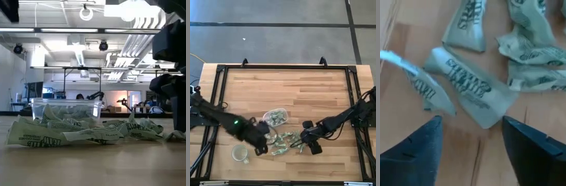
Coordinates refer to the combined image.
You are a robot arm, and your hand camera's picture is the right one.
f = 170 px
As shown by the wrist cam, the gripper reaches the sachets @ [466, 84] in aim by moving up.
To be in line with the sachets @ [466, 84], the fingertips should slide 0.5 centimetres left.
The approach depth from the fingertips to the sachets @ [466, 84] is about 0.6 centimetres.
